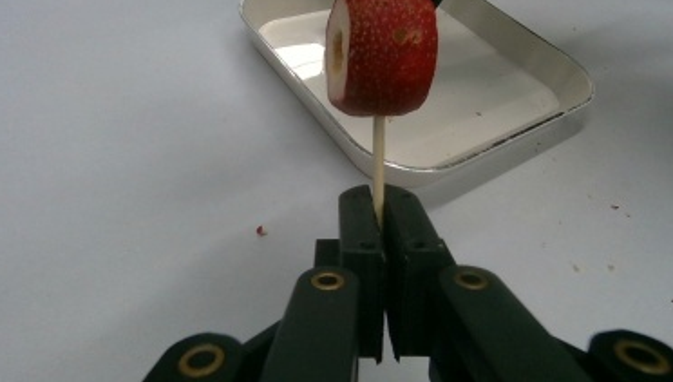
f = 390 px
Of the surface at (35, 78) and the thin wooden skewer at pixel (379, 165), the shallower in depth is the thin wooden skewer at pixel (379, 165).
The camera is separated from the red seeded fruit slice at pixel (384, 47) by 0.08 m.
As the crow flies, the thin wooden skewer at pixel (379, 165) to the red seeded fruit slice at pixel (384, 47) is 0.03 m.
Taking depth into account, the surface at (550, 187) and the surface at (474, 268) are 0.13 m apart.
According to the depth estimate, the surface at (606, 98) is 0.23 m from the camera.
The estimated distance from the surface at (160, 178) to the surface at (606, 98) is 0.25 m.
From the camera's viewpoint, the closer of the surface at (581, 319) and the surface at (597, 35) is the surface at (581, 319).
